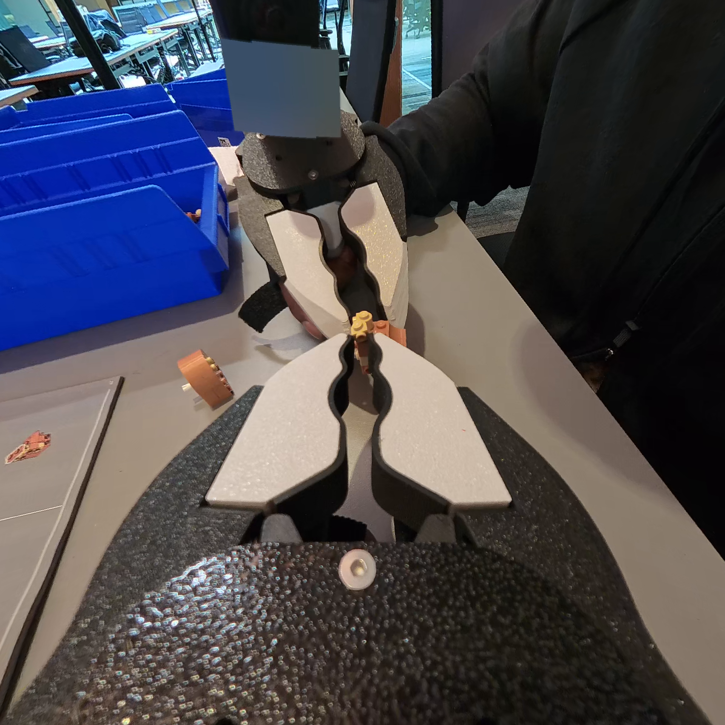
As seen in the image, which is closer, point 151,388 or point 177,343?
point 151,388

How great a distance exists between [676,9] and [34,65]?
5.220 metres

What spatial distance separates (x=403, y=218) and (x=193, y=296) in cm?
21.4

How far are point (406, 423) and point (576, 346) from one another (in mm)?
253

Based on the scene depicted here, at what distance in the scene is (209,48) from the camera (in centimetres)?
409.3

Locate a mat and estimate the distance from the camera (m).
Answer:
(47, 451), 0.201 m

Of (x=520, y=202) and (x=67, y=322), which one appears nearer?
(x=67, y=322)

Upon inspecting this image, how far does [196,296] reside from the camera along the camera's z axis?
0.930 ft

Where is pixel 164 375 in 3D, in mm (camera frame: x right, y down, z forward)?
(-154, 10, 235)

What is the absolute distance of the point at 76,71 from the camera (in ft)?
8.360

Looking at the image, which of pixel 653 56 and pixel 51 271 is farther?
pixel 51 271

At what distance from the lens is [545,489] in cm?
6.5

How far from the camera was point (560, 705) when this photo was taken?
0.037m

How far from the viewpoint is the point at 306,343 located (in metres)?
0.243

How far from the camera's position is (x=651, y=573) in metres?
0.135

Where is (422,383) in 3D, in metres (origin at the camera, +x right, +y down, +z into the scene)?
(0.019, 0.007, 0.096)

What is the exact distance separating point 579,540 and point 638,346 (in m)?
0.214

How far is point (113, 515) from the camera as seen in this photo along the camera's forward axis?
17.4 centimetres
